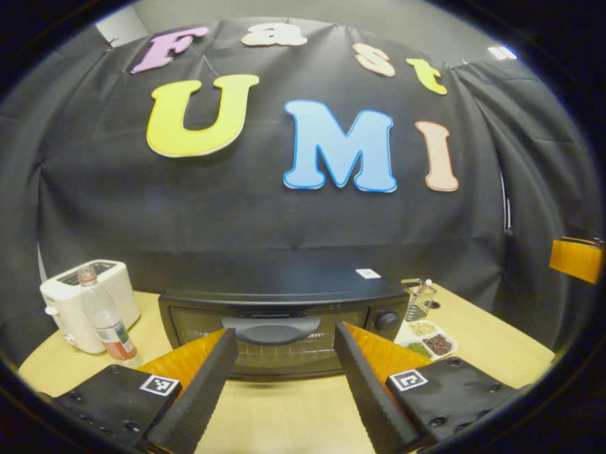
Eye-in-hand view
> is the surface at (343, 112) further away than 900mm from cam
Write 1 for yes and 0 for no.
0
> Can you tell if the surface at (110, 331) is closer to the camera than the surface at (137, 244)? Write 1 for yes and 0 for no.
1
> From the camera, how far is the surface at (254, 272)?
Approx. 323mm
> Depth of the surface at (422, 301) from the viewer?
Approx. 462mm
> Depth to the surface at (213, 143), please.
Approx. 532mm
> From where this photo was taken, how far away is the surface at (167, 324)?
Approx. 213mm
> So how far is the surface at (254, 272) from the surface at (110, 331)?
Approx. 277mm
